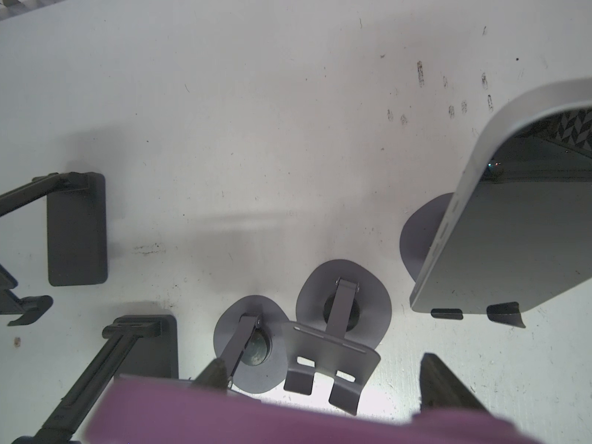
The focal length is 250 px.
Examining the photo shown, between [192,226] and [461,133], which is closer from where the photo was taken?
[461,133]

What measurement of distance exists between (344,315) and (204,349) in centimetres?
15.1

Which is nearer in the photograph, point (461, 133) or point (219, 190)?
point (461, 133)

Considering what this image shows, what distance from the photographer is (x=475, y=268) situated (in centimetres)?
10.1

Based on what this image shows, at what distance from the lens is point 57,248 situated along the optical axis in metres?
0.297

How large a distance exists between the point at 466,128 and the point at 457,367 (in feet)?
0.627

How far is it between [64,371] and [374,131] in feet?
1.339

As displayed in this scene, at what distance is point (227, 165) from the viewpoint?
0.261 m

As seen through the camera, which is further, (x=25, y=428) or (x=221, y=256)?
(x=25, y=428)

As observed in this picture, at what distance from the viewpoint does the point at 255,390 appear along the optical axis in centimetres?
23.4

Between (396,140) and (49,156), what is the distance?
391mm

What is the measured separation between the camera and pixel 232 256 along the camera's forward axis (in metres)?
0.251

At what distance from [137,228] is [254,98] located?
18.1 centimetres

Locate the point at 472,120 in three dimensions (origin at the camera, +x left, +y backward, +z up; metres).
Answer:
(-0.153, -0.206, 0.083)

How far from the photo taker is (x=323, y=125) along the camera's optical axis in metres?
0.239

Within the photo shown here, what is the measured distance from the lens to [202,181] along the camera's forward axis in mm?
267

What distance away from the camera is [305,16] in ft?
0.833

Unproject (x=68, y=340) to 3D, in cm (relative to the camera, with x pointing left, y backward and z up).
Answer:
(25.1, -29.2, -12.4)

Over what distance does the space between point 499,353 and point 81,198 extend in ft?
1.411

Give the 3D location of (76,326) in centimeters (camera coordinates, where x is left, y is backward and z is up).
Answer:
(24.1, -29.1, -10.9)

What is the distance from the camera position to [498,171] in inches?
2.40
